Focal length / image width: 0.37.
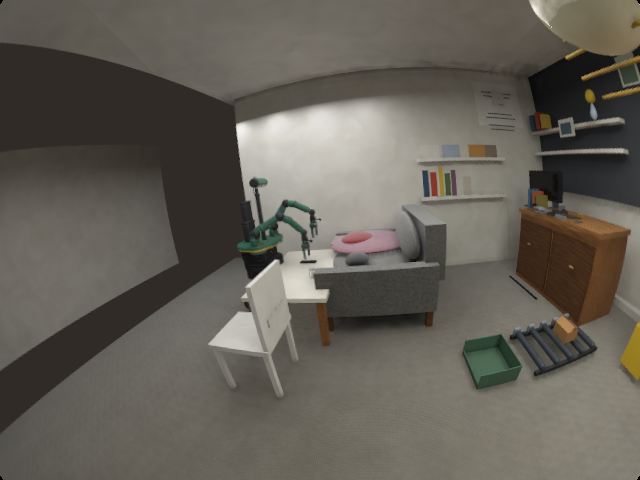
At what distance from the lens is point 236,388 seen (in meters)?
1.44

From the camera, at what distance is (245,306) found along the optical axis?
8.702 feet

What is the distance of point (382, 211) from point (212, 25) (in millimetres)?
2844

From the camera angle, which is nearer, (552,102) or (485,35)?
(485,35)

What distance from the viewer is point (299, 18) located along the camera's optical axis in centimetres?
140.7

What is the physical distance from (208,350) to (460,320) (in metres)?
2.33

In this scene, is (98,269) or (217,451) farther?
(98,269)

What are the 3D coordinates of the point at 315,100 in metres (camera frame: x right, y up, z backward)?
(-0.061, 1.876, -2.848)

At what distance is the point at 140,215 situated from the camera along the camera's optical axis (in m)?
4.00

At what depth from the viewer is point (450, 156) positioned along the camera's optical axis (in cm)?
269.1

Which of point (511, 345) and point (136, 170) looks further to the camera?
point (136, 170)

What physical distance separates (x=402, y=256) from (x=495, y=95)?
9.014 ft

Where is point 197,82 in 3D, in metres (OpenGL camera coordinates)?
(-1.472, 1.893, -2.180)

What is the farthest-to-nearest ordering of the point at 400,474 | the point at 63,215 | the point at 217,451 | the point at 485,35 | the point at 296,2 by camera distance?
the point at 63,215, the point at 485,35, the point at 296,2, the point at 217,451, the point at 400,474

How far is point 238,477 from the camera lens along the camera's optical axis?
74.6cm

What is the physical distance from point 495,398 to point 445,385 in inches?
14.32

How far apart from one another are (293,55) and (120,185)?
398.6 cm

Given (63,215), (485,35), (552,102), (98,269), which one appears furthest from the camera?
(98,269)

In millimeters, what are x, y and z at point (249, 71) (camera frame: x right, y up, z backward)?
(-836, 1997, -2266)

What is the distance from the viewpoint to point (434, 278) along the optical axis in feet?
5.48

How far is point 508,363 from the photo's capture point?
115.8 centimetres

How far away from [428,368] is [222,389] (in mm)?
1496

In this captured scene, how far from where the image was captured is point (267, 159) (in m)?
3.19
